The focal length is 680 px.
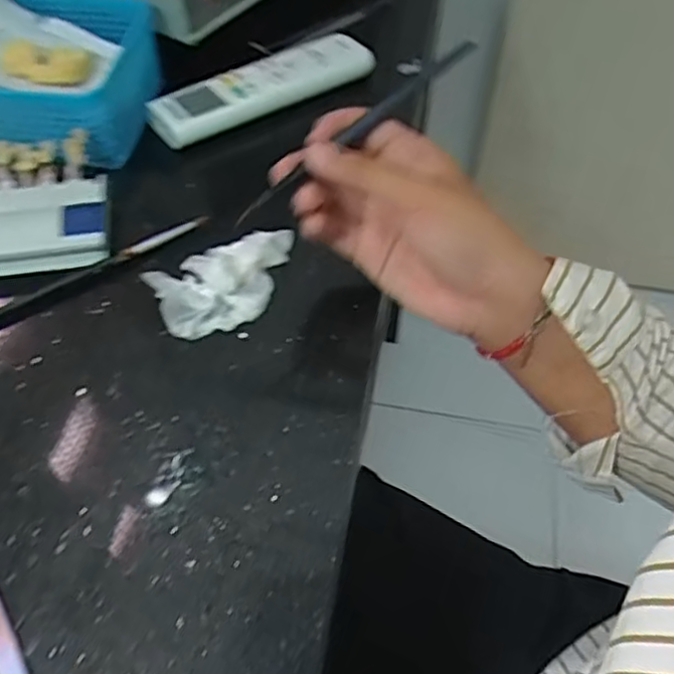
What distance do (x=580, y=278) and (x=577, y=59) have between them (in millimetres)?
663

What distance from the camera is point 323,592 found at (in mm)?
270

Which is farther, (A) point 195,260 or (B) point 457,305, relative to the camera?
(A) point 195,260

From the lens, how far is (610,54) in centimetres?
81.2

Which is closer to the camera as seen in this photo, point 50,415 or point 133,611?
point 133,611

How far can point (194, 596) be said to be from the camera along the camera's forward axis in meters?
0.268

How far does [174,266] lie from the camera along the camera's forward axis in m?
0.374

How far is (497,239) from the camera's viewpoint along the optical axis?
0.307 m

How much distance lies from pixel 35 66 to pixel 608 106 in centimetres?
79.0

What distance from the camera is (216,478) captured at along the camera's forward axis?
298 mm

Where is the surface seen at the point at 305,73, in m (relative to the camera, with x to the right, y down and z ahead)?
(-0.023, -0.195, 0.502)

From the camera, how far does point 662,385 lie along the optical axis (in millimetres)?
332

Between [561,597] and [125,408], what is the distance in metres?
0.333

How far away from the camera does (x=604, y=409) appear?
33.6 cm

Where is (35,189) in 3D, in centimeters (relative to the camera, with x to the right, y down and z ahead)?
(-17.2, -8.4, 38.7)

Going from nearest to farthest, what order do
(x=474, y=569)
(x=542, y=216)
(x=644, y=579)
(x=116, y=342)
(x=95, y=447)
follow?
(x=644, y=579)
(x=95, y=447)
(x=116, y=342)
(x=474, y=569)
(x=542, y=216)

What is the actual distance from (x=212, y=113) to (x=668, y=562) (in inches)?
15.42

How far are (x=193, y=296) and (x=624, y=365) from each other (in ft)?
0.720

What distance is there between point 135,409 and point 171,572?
0.270 feet

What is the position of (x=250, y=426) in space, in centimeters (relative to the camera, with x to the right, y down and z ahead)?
(-4.0, 4.2, 31.7)

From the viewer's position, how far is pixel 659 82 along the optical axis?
2.872 feet

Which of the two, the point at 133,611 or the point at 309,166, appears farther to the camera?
the point at 309,166

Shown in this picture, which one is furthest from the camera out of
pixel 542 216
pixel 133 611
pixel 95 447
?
pixel 542 216
